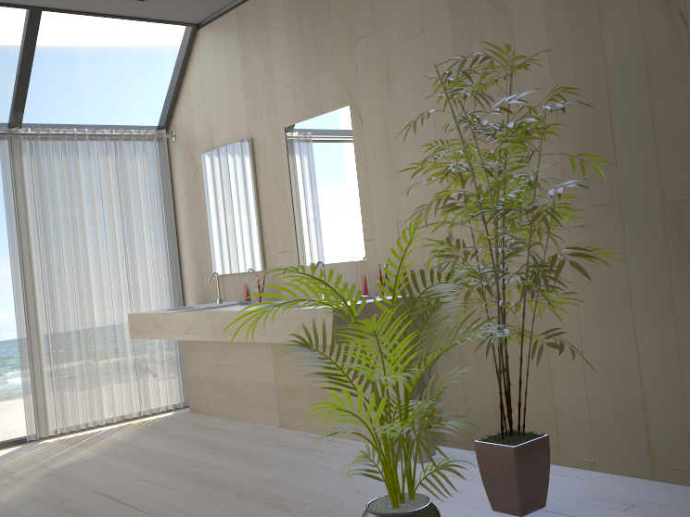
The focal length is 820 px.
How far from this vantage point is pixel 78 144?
581cm

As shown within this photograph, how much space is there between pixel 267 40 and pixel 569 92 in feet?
8.91

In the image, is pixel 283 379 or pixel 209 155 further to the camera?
pixel 209 155

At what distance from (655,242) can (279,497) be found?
1907mm

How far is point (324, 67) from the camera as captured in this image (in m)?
4.69

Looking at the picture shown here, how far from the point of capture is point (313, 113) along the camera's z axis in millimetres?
4808

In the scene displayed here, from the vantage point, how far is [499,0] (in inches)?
143

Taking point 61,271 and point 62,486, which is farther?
point 61,271

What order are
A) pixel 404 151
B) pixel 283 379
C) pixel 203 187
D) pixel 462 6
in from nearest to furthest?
pixel 462 6 → pixel 404 151 → pixel 283 379 → pixel 203 187

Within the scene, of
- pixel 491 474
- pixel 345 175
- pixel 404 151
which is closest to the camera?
pixel 491 474

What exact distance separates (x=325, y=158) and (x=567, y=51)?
1757 mm

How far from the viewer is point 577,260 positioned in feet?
11.3

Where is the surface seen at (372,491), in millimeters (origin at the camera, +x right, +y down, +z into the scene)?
(118, 996, 3535)

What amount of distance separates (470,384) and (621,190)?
1260 millimetres

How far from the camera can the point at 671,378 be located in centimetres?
314

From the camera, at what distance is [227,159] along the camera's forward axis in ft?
18.3

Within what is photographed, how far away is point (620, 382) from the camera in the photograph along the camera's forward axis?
3319 mm

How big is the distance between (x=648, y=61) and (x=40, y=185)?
4.11 metres

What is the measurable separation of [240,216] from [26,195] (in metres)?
1.46

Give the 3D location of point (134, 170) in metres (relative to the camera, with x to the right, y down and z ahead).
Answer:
(-1.53, -0.64, 6.00)

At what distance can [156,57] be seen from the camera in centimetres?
1609

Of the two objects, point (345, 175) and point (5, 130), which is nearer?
point (345, 175)

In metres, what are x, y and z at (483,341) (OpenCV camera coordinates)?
(0.49, 0.30, 2.92)
